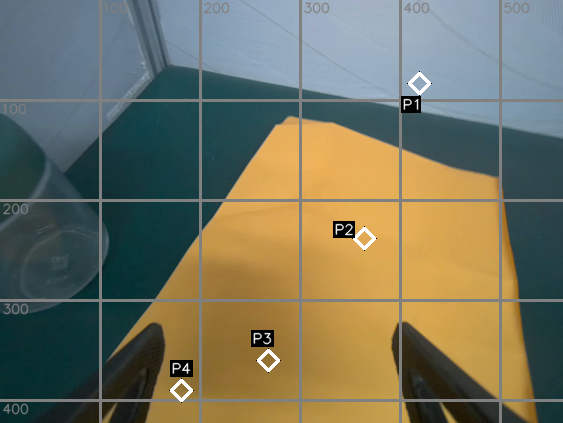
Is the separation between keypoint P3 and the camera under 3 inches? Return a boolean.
False
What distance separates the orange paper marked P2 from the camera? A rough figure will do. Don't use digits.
Nine inches.
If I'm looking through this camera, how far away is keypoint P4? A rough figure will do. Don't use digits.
Six inches.
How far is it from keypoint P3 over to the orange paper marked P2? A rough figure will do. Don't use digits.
Five inches.
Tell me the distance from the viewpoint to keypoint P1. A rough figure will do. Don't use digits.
Fourteen inches.
